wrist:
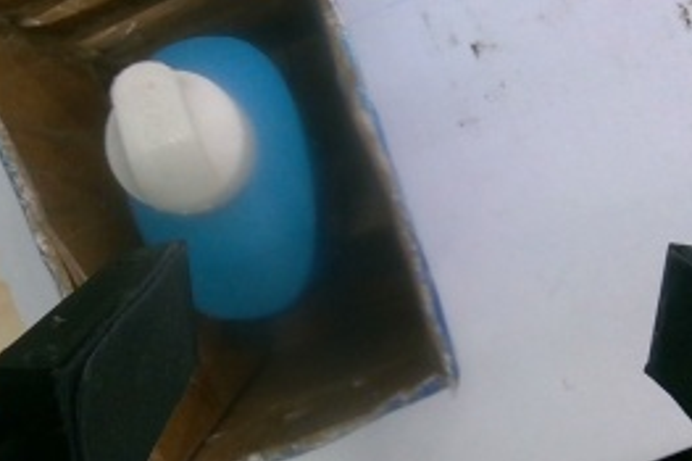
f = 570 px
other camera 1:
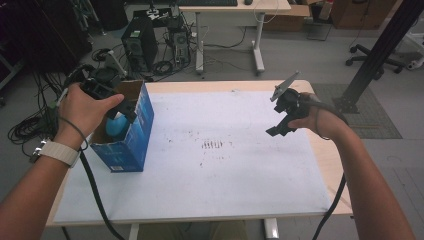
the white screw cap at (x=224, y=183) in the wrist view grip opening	3.3 centimetres
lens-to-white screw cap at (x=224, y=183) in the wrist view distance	13.4 centimetres
